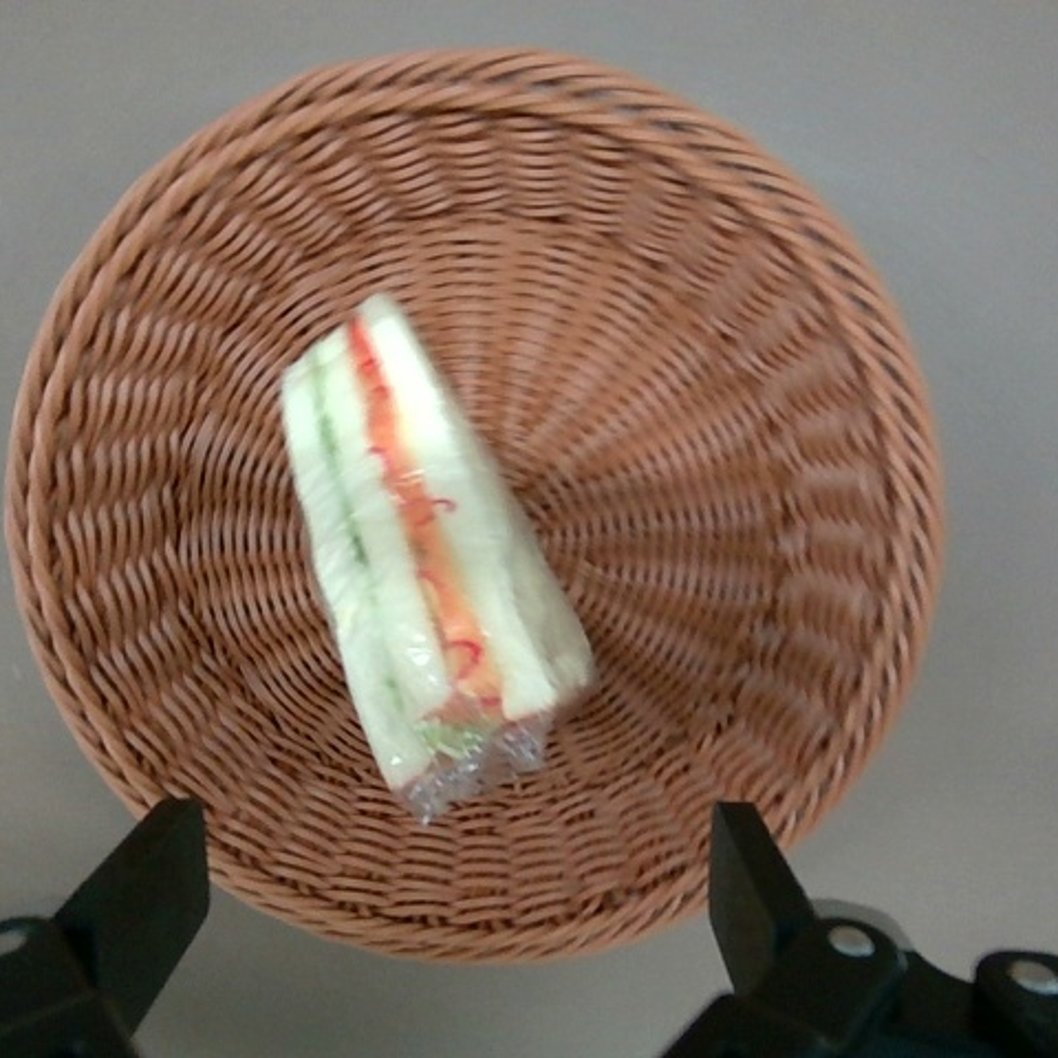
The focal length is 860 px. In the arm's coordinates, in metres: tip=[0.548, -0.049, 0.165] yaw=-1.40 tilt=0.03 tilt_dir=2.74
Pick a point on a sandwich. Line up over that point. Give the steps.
Sandwich: at (424, 563)
Where the gripper would land: (478, 732)
Error right in the picture ≈ -0.015 m
Error up in the picture ≈ 0.035 m
Picture right, in the arm's axes = (cos(yaw), sin(yaw)) = (cos(-1.40), sin(-1.40)) = (0.170, -0.985)
Picture up, in the arm's axes = (-sin(yaw), cos(yaw)) = (0.985, 0.170)
Move = error right × picture right + error up × picture up = -0.015 × (0.170, -0.985) + 0.035 × (0.985, 0.170) = (0.032, 0.021) m
New position = tip + move = (0.548, -0.049) + (0.032, 0.021) = (0.580, -0.028) m
Length of the move = √(0.032² + 0.021²) = 0.038 m
Lined up already (within 0.02 m)? 0.038 ≥ 0.02, so no
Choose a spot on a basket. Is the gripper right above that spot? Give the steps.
Basket: at (746, 444)
Where the gripper would land: (478, 732)
Error right in the picture ≈ 0.087 m
Error up in the picture ≈ 0.058 m
Picture right, in the arm's axes = (cos(yaw), sin(yaw)) = (cos(-1.40), sin(-1.40)) = (0.170, -0.985)
Picture up, in the arm's axes = (-sin(yaw), cos(yaw)) = (0.985, 0.170)
Move = error right × picture right + error up × picture up = 0.087 × (0.170, -0.985) + 0.058 × (0.985, 0.170) = (0.072, -0.076) m
New position = tip + move = (0.548, -0.049) + (0.072, -0.076) = (0.620, -0.125) m
Length of the move = √(0.072² + (-0.076)²) = 0.105 m
Lined up (within 0.02 m)? 0.105 ≥ 0.02, so no
